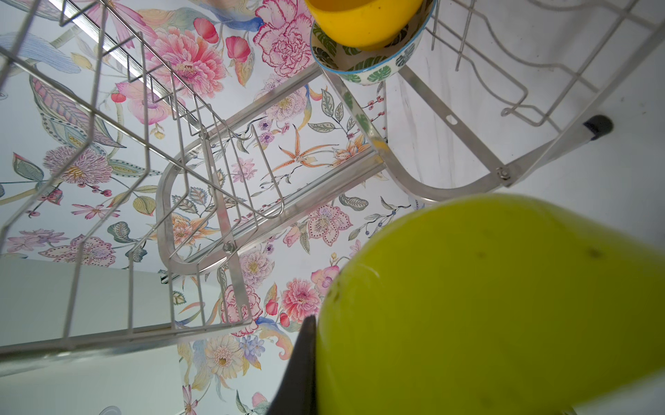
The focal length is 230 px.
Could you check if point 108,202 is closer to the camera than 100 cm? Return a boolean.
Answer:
true
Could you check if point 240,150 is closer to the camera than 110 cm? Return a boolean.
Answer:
true
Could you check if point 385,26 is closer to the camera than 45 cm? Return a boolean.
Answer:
true
